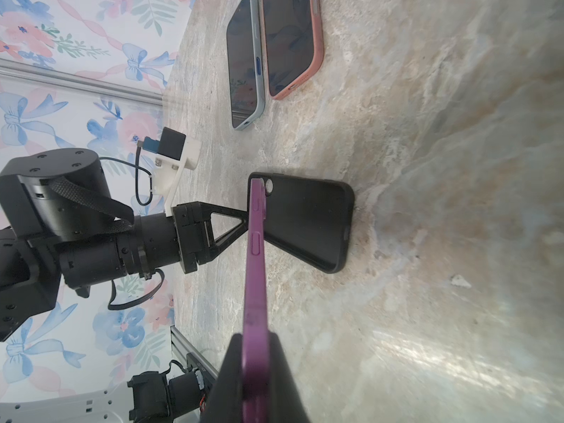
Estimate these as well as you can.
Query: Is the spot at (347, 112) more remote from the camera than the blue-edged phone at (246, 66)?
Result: no
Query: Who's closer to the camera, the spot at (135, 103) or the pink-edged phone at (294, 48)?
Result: The pink-edged phone at (294, 48), I think.
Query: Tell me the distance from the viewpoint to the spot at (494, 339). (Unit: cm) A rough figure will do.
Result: I'd estimate 14 centimetres.
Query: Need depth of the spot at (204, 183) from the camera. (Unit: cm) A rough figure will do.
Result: That's 46 centimetres.
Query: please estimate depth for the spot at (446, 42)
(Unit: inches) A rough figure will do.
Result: I'd estimate 6 inches.
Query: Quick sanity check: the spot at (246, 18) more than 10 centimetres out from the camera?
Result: yes
